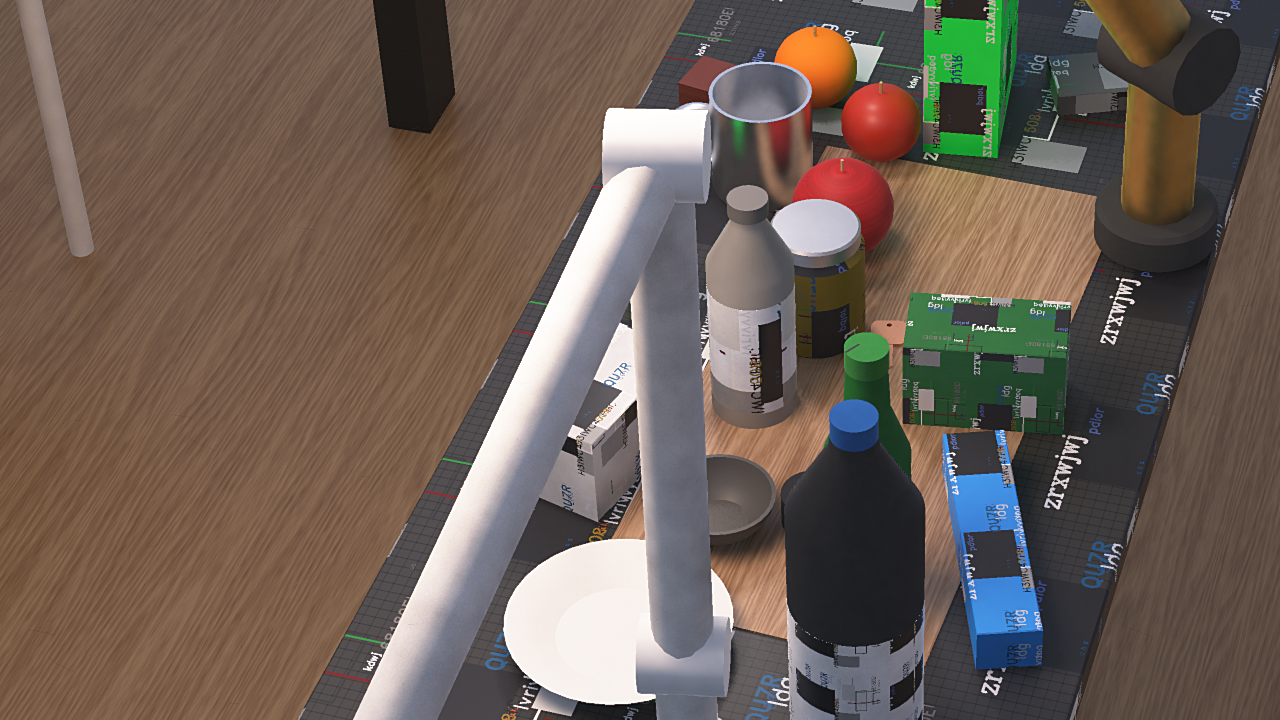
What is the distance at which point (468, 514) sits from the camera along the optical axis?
1.678m

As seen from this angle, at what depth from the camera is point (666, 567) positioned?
6.383ft

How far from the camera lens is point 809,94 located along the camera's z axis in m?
2.520

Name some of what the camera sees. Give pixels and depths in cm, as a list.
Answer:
- key (890, 333): 242.7 cm
- mug (760, 129): 249.9 cm

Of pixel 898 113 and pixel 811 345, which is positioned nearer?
pixel 811 345

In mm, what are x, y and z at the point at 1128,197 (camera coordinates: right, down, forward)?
(384, -128, 2461)

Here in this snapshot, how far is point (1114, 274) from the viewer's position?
8.116 ft

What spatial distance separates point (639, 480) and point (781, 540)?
0.409 feet

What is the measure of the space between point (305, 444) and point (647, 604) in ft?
4.256

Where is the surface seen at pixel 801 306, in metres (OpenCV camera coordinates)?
(0.122, -0.041, 2.374)

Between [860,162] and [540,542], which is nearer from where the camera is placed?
[540,542]

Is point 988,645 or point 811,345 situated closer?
point 988,645

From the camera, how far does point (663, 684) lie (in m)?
2.000

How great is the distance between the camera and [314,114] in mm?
3921

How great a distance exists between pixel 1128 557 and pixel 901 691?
129.4 centimetres

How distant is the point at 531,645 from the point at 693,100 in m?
0.623

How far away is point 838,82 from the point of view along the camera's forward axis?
2.622 meters

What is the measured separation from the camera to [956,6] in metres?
2.503
